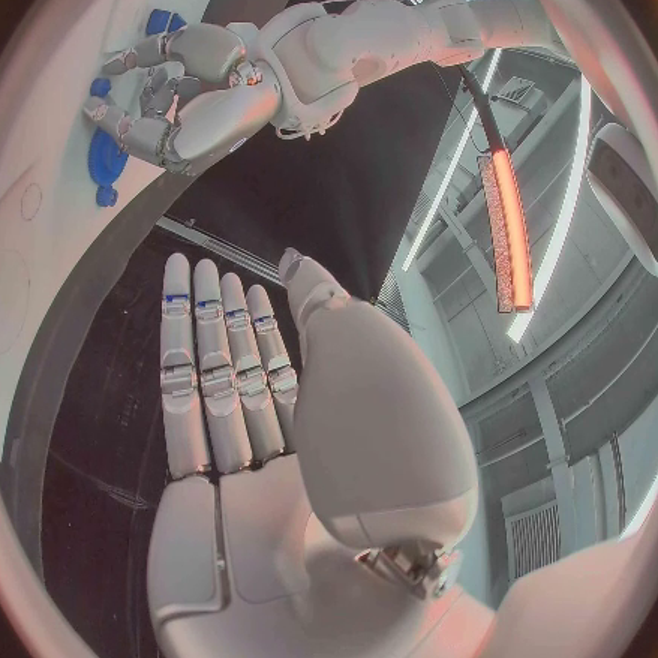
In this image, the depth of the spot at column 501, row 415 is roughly 151.2 centimetres.
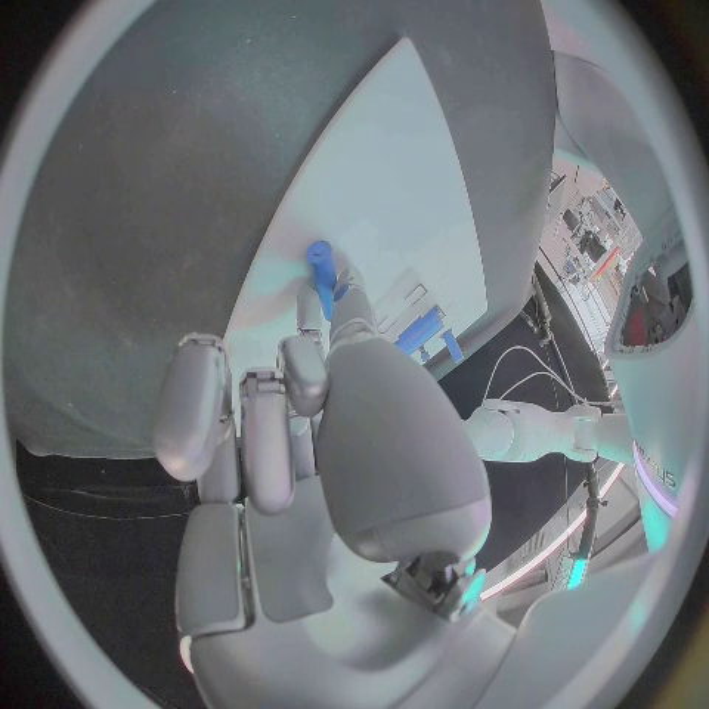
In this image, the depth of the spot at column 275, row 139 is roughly 6.2 centimetres.
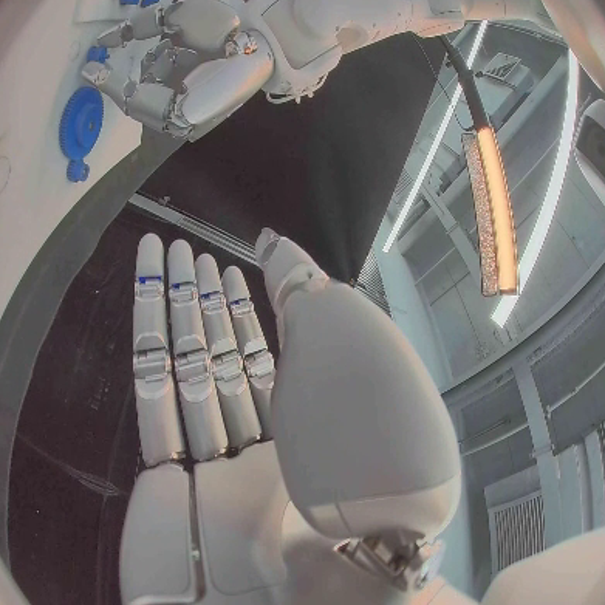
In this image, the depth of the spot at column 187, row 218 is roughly 86.5 centimetres.
